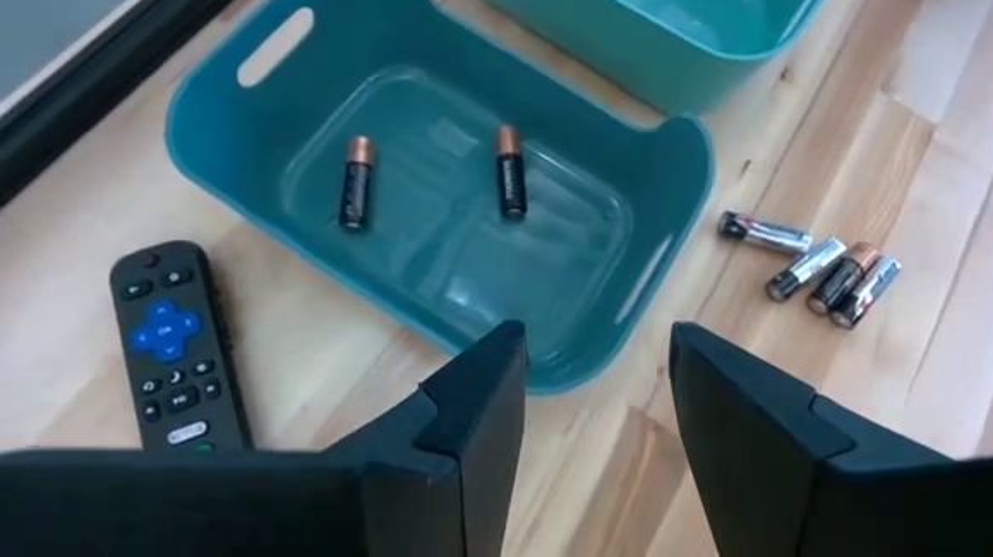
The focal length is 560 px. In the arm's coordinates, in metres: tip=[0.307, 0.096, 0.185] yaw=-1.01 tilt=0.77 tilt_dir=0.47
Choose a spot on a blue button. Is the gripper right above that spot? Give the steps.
Blue button: pixel (170, 343)
Going straight down, the gripper lands at: (542, 441)
Error right in the image ≈ -0.167 m
Error up in the image ≈ 0.037 m
Image right, in the arm's axes = (cos(yaw), sin(yaw)) = (cos(-1.01), sin(-1.01)) = (0.532, -0.847)
Image up, in the arm's axes = (-sin(yaw), cos(yaw)) = (0.847, 0.532)
Move = error right · image right + error up · image up = -0.167 · (0.532, -0.847) + 0.037 · (0.847, 0.532) = (-0.058, 0.161) m
Goal = tip + move = (0.307, 0.096) + (-0.058, 0.161) = (0.249, 0.257) m
Length of the move = √((-0.058)² + 0.161²) = 0.171 m
Lined up (within 0.02 m)? 0.171 ≥ 0.02, so no
